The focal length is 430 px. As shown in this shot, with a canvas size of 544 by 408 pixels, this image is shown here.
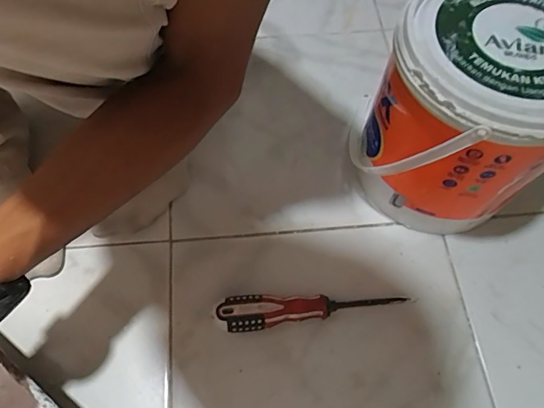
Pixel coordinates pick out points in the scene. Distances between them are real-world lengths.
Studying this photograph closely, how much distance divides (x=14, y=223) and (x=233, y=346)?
0.779 ft

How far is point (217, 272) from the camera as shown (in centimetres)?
44.8

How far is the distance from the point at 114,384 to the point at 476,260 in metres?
0.393

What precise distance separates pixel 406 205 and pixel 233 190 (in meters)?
0.191

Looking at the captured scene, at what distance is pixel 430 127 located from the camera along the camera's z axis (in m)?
0.364

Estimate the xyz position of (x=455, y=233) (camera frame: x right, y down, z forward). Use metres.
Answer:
(0.200, 0.033, 0.481)

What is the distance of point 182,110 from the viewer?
0.989 ft

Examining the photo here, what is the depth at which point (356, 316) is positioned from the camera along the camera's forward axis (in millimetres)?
430

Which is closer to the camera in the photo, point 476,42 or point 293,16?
point 476,42

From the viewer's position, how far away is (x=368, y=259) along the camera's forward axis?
0.466 meters

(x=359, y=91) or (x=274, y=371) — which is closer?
(x=274, y=371)

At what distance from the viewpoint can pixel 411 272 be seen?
0.460m

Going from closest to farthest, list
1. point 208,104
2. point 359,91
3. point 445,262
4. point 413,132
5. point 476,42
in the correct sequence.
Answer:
point 208,104, point 476,42, point 413,132, point 445,262, point 359,91

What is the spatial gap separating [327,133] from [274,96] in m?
0.085

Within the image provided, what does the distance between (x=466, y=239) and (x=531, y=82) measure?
198 millimetres

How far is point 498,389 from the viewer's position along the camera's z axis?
1.341 ft

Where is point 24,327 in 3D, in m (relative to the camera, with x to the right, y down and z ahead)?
(-0.251, 0.126, 0.416)

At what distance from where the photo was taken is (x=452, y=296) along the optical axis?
1.480ft

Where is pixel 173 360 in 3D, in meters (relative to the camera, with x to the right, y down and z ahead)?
(-0.098, 0.154, 0.409)

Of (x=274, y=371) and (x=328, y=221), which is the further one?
(x=328, y=221)

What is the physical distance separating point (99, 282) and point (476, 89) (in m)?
0.392

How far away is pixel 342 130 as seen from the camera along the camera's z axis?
53.3 cm

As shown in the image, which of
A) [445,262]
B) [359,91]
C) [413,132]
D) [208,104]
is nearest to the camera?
[208,104]
